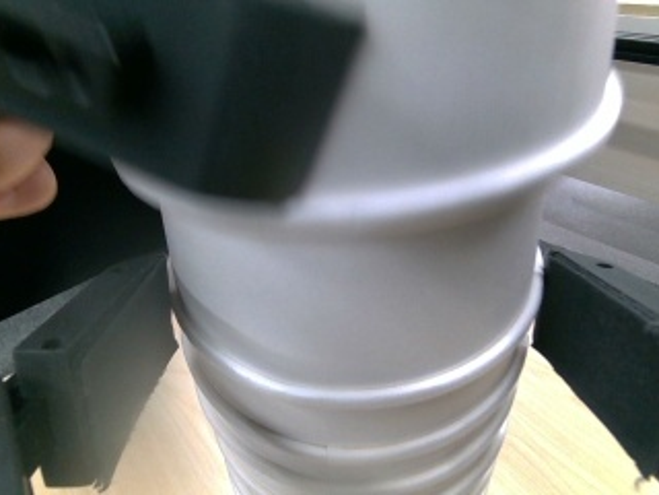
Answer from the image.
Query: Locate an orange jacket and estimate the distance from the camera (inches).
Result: no orange jacket visible
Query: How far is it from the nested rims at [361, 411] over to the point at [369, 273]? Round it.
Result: approx. 1 inch
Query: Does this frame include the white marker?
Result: no
